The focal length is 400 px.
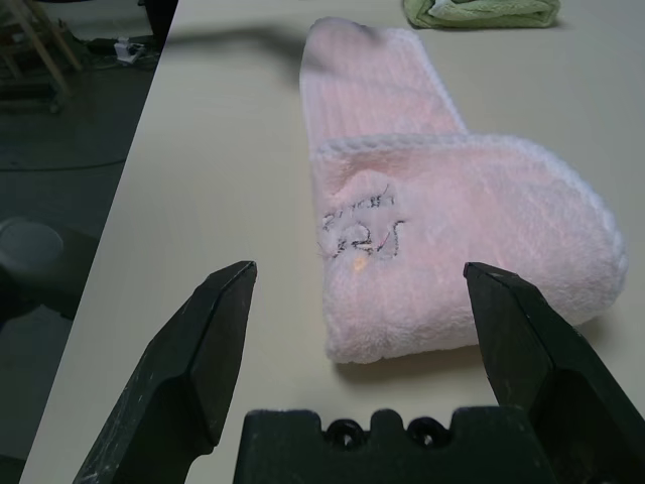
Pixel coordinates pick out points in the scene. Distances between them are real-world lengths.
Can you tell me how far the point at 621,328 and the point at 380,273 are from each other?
0.406 feet

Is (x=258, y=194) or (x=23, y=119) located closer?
(x=258, y=194)

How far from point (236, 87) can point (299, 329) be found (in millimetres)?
254

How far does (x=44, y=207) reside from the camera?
1415 millimetres

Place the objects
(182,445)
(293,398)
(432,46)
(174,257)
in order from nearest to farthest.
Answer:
1. (182,445)
2. (293,398)
3. (174,257)
4. (432,46)

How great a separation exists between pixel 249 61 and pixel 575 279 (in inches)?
13.80

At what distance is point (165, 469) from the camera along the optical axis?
0.239ft

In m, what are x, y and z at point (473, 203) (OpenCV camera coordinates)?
(0.073, -0.018, 0.184)

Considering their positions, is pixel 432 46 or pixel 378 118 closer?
pixel 378 118

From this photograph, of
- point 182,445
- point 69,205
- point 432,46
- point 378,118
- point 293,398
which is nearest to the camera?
point 182,445

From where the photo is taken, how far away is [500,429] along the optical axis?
60 mm

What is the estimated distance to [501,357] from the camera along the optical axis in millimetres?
96

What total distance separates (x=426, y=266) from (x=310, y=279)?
0.07 metres

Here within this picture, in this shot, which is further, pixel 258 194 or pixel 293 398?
pixel 258 194

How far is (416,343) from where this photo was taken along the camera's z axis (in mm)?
156

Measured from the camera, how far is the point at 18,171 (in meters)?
1.56

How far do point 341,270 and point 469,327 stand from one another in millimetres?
56

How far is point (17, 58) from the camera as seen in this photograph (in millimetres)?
1887

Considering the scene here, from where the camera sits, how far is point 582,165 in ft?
0.87

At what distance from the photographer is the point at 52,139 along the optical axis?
1.70m

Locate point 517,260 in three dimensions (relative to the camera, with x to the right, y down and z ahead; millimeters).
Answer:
(83, 8, 161)

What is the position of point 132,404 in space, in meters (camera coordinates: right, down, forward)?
(-0.032, 0.029, 0.069)
